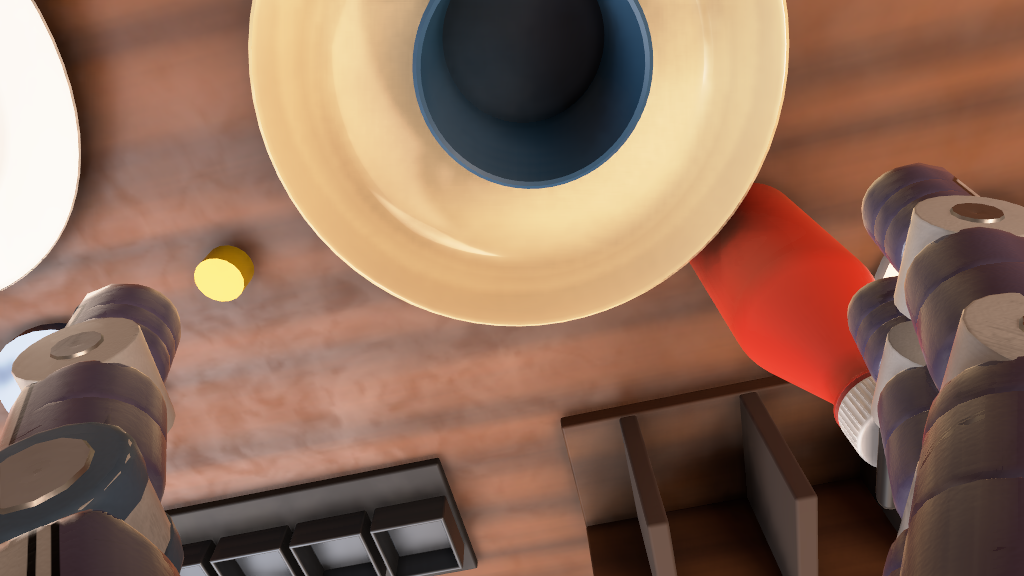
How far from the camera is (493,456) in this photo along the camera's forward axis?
18.36 inches

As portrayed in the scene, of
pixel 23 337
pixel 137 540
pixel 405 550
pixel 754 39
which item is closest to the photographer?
pixel 137 540

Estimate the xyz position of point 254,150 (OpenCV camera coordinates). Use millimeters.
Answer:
(-141, -75, 358)

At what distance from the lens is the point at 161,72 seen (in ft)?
1.11

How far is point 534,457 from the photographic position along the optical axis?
46.8 cm

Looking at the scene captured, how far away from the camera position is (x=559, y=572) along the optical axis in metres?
0.53

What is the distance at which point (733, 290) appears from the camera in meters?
0.31

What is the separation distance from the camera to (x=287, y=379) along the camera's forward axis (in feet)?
1.41

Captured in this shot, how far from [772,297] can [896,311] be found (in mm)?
172

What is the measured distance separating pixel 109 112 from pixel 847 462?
0.51 metres

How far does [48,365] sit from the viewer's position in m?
0.10

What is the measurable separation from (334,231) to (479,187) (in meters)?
0.08

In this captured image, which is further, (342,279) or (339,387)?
(339,387)

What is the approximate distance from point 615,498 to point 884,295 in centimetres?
38.0

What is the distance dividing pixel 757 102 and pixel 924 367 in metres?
0.23

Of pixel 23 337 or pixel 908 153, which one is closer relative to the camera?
pixel 908 153

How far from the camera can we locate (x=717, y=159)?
1.085 ft

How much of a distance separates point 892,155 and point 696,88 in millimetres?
130

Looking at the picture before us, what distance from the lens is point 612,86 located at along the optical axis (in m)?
0.29

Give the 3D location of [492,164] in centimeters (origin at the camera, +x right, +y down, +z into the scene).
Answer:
(-0.8, -5.2, 27.4)

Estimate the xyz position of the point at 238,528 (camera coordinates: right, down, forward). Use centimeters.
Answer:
(-20.2, 17.8, 48.3)

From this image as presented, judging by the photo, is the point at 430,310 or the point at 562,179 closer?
the point at 562,179

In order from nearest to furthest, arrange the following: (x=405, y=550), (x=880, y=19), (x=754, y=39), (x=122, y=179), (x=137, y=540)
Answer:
(x=137, y=540) < (x=754, y=39) < (x=880, y=19) < (x=122, y=179) < (x=405, y=550)
